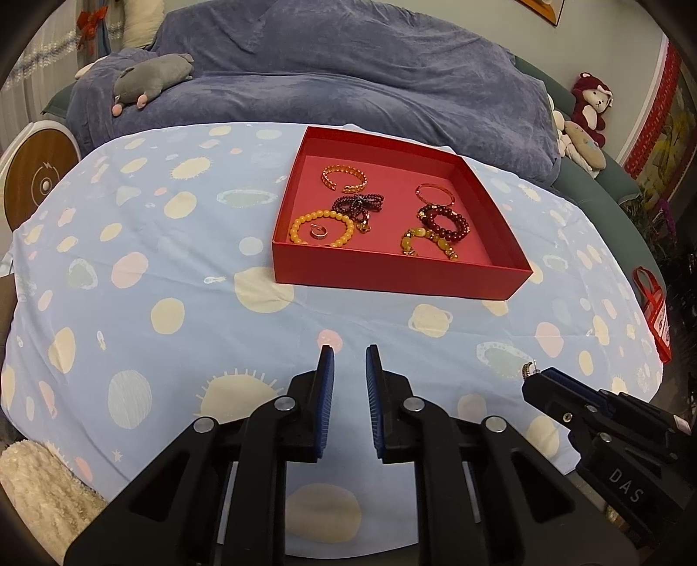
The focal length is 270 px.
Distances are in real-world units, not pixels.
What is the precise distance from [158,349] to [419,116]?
100.1 cm

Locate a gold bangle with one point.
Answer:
[344,179]

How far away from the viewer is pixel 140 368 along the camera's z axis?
15.3cm

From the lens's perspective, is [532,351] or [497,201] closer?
[532,351]

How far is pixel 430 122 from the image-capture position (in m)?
0.819

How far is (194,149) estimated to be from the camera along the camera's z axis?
1.142ft

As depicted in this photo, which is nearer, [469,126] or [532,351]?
[532,351]

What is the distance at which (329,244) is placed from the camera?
26.0cm

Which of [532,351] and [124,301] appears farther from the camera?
[532,351]

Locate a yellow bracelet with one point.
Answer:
[323,227]

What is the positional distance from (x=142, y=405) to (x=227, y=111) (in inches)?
35.74

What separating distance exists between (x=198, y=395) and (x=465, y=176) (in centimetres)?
41.4

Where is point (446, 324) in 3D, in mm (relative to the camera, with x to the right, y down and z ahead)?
(87, 37, 226)

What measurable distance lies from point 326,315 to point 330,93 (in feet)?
2.898

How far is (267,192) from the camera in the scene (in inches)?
11.70

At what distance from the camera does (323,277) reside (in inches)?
8.59

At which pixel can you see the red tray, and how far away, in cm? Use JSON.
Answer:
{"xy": [392, 279], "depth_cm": 22.1}

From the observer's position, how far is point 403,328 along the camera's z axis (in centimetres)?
21.7

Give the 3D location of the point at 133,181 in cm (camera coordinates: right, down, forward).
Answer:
(-32.3, -15.1, 28.2)

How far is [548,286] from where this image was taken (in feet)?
0.942
